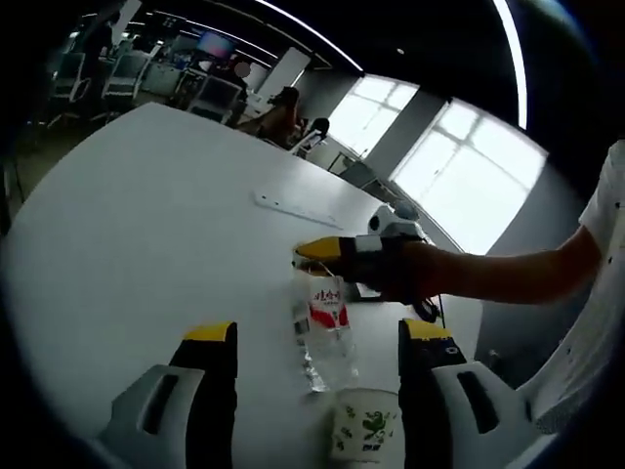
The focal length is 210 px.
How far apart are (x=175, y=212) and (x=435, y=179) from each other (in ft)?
9.47

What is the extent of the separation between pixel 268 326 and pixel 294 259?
0.09m

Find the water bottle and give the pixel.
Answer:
[322,327]

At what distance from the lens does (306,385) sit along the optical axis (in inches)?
7.00

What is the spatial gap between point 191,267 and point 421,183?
115.19 inches

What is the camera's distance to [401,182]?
2.79 metres

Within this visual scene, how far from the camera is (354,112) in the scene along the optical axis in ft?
12.34

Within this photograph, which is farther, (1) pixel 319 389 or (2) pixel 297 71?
(2) pixel 297 71

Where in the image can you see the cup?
(363, 430)

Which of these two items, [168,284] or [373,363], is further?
[373,363]

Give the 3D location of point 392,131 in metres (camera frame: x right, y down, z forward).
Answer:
(1.213, -1.667, 2.938)

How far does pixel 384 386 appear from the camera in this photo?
0.23m

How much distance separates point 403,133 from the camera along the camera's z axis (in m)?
2.76

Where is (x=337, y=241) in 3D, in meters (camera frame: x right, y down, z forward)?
(0.022, 0.010, 0.238)

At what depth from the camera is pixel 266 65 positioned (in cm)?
426.4

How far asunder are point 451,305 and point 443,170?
7.477ft

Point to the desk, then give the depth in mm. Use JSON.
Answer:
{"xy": [146, 215], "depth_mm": 211}

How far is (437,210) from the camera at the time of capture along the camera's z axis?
2.33 m

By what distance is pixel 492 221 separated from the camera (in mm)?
1752

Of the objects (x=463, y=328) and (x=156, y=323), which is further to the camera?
(x=463, y=328)
